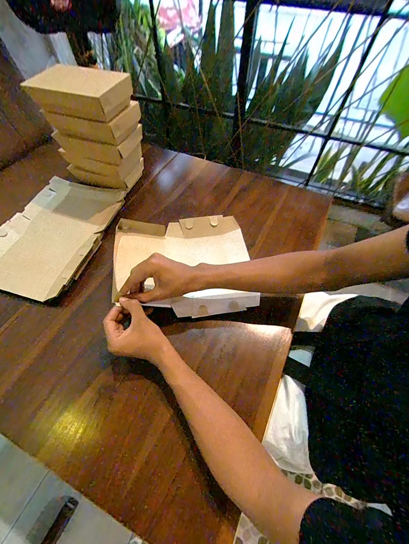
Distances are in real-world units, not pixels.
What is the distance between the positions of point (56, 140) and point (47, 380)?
550mm

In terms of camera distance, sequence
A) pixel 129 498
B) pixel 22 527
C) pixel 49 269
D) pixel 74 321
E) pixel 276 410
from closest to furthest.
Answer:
pixel 129 498
pixel 276 410
pixel 74 321
pixel 49 269
pixel 22 527

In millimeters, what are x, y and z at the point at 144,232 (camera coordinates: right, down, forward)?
(-139, -91, 528)

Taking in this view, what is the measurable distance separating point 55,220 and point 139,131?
12.36 inches

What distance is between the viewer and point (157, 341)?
37.9cm

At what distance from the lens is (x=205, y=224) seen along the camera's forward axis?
0.563 meters

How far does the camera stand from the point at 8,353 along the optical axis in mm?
427

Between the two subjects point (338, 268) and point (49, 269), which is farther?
point (49, 269)

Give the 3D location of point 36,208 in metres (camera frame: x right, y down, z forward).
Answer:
(-0.445, -0.168, 0.606)

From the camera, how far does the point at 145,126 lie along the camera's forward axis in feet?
1.865

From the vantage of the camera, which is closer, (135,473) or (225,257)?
(135,473)

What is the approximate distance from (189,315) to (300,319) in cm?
24.6

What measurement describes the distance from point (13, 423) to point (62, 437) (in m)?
0.086

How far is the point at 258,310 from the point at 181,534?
0.336 m

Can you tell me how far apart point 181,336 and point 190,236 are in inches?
9.64

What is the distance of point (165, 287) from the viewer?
395 millimetres

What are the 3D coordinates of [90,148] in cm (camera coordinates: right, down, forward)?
(-27.4, -29.6, 55.0)

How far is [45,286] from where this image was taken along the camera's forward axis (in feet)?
1.569

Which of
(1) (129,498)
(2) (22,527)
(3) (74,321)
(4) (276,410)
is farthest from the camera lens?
(2) (22,527)

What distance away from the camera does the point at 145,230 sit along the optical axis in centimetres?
53.0

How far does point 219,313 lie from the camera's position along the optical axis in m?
0.448

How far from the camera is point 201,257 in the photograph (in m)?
0.542
